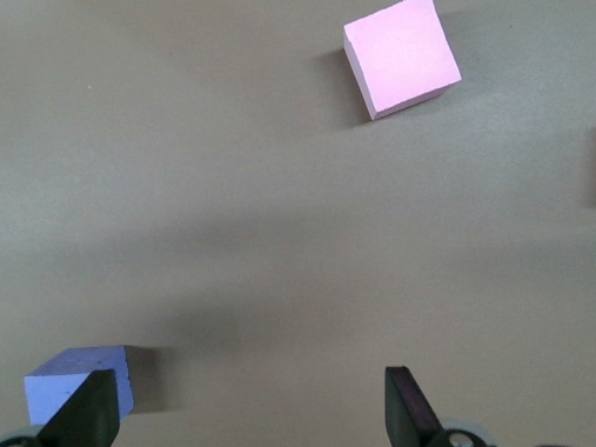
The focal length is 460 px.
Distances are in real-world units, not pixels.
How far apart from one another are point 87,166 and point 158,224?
0.082 m

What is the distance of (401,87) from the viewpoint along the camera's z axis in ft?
0.994

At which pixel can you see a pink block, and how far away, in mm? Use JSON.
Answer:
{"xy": [402, 51], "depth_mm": 300}

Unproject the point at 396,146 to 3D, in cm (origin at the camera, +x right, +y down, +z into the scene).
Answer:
(7.9, -6.2, 36.5)

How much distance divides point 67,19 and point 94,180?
0.143 metres

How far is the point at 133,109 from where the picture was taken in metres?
0.385

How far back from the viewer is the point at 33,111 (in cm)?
39.5

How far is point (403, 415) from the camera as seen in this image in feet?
0.419

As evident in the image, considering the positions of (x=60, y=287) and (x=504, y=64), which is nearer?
(x=504, y=64)

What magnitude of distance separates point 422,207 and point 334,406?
0.184 metres

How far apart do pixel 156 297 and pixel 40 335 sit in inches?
4.86

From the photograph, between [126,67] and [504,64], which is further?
[126,67]

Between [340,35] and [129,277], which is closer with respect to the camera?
[340,35]

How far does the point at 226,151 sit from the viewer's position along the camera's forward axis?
38.0 cm

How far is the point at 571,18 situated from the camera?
13.41 inches

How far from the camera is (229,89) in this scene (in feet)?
1.228

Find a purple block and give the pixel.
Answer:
(80, 380)

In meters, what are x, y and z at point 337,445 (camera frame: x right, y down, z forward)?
(0.034, 0.190, 0.396)

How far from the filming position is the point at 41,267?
41.0 centimetres
